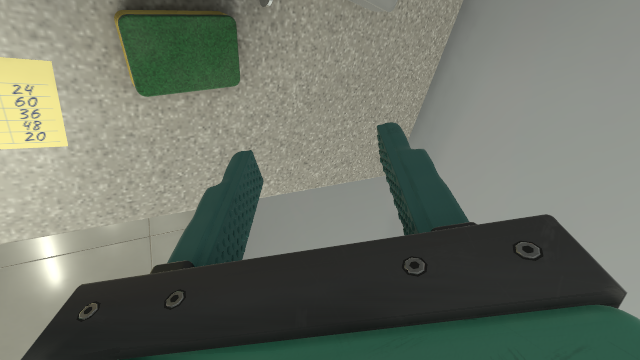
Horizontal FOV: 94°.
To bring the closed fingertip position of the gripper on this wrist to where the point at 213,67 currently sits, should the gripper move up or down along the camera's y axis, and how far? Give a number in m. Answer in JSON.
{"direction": "up", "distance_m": 0.094}

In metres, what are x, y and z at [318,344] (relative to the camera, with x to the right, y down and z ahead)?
(0.000, 0.027, 0.050)

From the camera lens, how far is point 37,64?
9.40 inches

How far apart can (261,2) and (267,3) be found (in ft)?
0.040

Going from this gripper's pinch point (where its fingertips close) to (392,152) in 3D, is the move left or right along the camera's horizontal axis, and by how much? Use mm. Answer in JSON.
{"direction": "right", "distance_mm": 30}

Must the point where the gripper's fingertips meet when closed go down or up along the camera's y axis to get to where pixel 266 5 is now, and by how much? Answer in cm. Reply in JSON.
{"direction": "up", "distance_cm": 14.9}

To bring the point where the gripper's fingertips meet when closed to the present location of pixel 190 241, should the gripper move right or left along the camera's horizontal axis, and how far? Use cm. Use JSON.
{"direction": "left", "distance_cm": 4.1}

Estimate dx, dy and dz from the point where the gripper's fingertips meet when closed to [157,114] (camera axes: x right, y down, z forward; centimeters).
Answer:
(-16.6, -5.5, 15.7)

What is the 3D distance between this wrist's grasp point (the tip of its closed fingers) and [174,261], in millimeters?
83

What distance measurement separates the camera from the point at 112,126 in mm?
291

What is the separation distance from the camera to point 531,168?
484 mm

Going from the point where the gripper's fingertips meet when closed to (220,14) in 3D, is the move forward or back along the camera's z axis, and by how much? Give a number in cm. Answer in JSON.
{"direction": "forward", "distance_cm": 12.3}

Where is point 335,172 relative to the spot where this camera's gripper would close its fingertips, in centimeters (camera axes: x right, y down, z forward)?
(2.9, 0.0, 37.0)

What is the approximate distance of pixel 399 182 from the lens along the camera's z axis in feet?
0.337

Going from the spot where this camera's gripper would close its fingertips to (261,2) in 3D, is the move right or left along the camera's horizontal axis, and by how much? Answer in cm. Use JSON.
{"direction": "left", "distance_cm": 5.4}

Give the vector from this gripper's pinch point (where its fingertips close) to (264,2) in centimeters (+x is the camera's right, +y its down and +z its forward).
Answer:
(-5.0, -15.3, 12.8)

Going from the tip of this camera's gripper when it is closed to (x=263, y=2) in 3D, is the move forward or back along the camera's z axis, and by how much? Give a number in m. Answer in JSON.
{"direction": "forward", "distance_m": 0.129}

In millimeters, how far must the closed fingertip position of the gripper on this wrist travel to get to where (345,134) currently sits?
343
